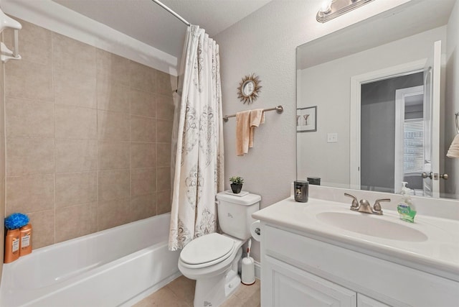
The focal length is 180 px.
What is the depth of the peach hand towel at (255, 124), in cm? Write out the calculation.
Edge pixels: (253, 110), (252, 147)
True span ≈ 32.2 cm
Span in the image = √((253 − 252)² + (147 − 110)²) = 37 px
Distance from the camera = focal length × true span ÷ span in the image = 180 × 32.2 ÷ 37 = 156.6 cm
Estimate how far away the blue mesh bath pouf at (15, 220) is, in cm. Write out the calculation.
Edge pixels: (4, 223), (29, 218)
True span ≈ 18.4 cm
Span in the image = √((29 − 4)² + (223 − 218)²) = 25 px
Distance from the camera = focal length × true span ÷ span in the image = 180 × 18.4 ÷ 25 = 132.5 cm
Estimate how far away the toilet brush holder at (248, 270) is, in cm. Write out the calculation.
Edge pixels: (247, 256), (248, 285)
True span ≈ 24.6 cm
Span in the image = √((248 − 247)² + (285 − 256)²) = 29 px
Distance from the camera = focal length × true span ÷ span in the image = 180 × 24.6 ÷ 29 = 152.7 cm
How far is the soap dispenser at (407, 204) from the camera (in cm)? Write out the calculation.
Edge pixels: (401, 182), (413, 222)
True span ≈ 20.7 cm
Span in the image = √((413 − 401)² + (222 − 182)²) = 42 px
Distance from the camera = focal length × true span ÷ span in the image = 180 × 20.7 ÷ 42 = 88.7 cm
